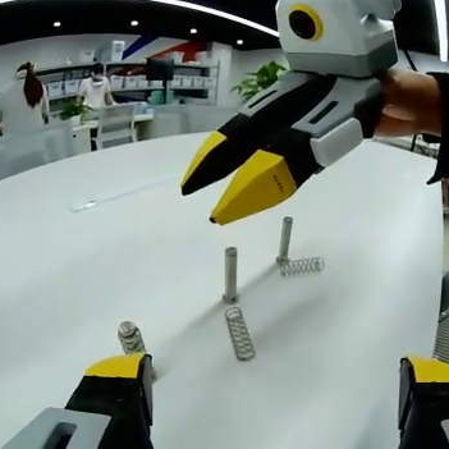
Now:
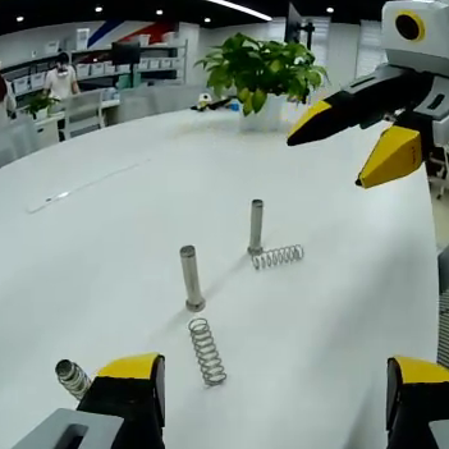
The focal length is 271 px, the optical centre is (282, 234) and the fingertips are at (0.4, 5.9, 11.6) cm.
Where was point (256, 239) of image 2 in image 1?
[284, 251]
